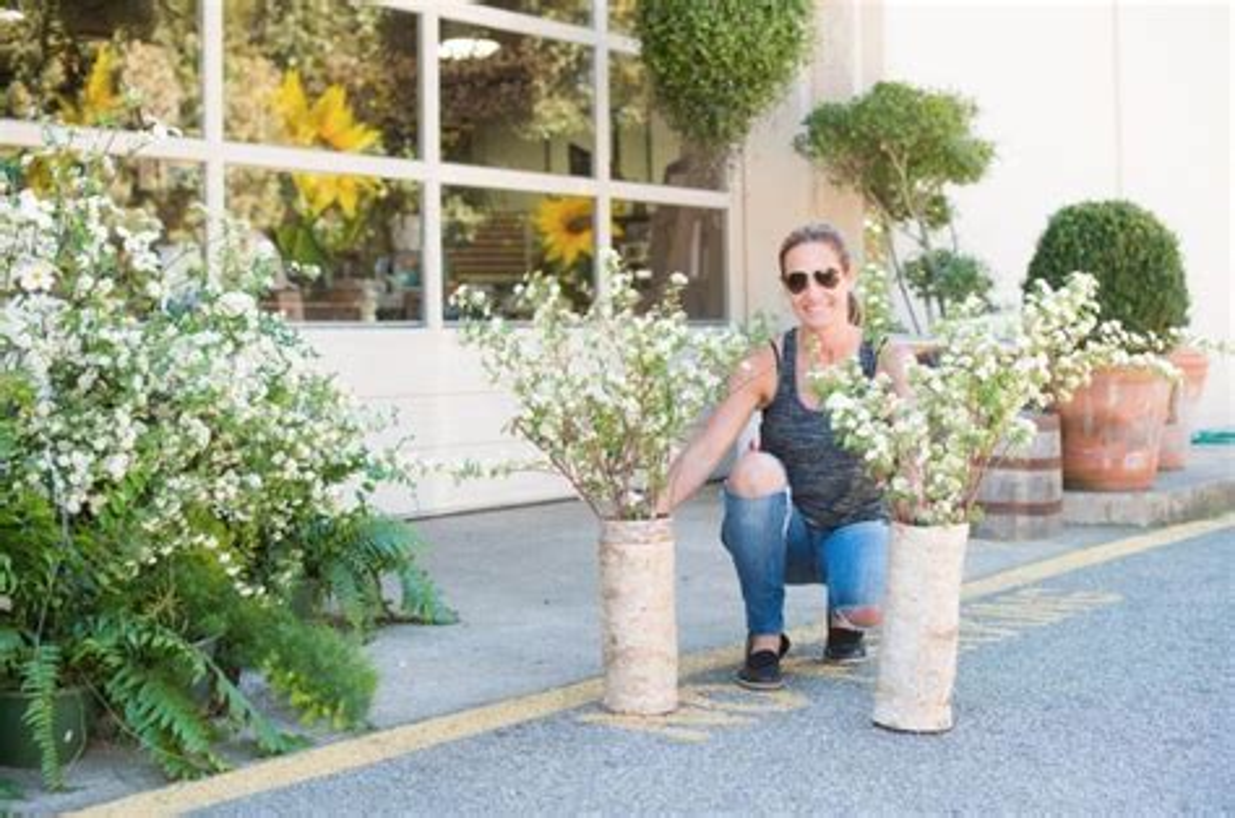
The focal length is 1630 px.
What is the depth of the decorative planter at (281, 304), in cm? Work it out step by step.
Endpoints: (261, 302), (304, 302)
Physical span ≈ 19.2 cm
Span in the image = 304 - 261 = 43 px
Depth = focal length * physical span / span in the image = 1630 * 19.2 / 43 = 727.8 cm
